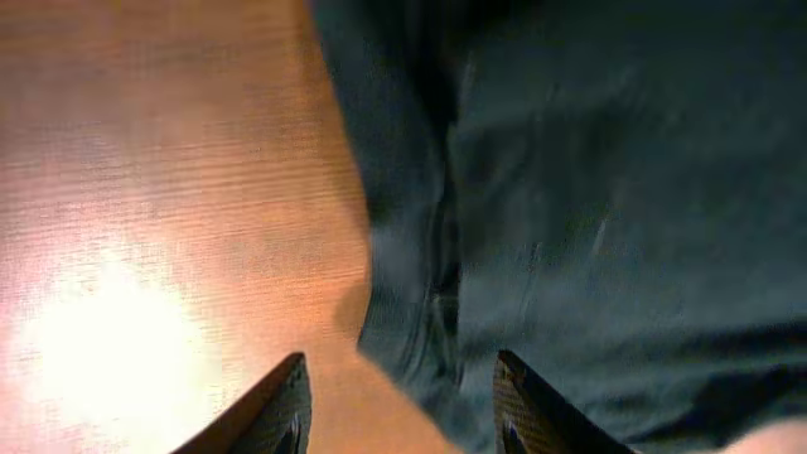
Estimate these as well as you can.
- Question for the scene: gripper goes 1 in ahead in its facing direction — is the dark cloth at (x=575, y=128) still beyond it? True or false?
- True.
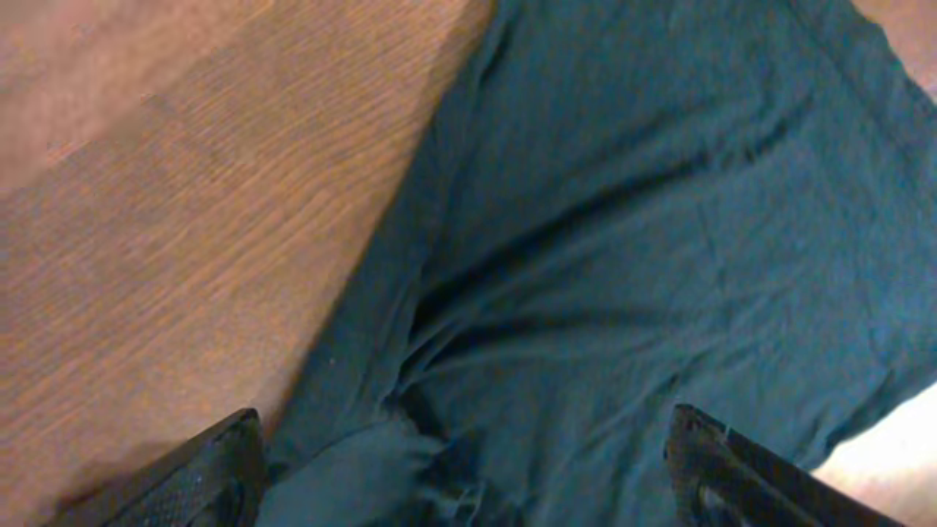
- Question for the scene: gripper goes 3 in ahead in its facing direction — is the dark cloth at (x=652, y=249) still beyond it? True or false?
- True.
